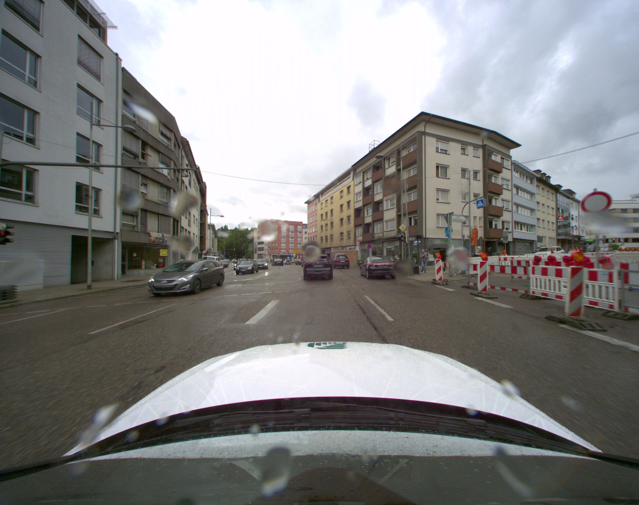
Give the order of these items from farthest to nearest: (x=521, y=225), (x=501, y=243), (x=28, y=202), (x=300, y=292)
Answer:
(x=521, y=225), (x=501, y=243), (x=28, y=202), (x=300, y=292)

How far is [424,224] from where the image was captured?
26632 millimetres

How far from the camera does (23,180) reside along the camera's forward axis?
1218 centimetres

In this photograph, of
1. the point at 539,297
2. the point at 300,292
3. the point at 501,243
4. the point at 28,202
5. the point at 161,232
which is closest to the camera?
the point at 539,297

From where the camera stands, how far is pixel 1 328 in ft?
18.3

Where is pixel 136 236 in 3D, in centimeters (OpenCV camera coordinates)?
(-1516, -113, 1939)

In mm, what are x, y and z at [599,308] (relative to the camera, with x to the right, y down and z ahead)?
(6747, 1382, 5853)

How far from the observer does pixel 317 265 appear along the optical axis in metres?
14.0

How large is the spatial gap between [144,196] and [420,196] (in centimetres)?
2730

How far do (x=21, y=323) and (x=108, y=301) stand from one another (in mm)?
2937

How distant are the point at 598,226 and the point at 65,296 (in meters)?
123

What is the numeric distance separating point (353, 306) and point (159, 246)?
73.9ft

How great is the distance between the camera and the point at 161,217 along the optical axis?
22.8m

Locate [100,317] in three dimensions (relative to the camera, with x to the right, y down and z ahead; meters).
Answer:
(-6.01, 1.75, 6.42)

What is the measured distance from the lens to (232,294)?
9.87 metres

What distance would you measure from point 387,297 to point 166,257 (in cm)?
2806

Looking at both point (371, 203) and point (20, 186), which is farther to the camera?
point (371, 203)

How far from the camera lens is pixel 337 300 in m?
7.75

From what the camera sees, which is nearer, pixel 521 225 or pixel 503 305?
pixel 503 305

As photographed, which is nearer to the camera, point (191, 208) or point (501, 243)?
point (501, 243)

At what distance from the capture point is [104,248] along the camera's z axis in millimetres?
17335

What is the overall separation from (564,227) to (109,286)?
71807mm

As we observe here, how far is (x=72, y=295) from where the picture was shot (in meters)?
11.0
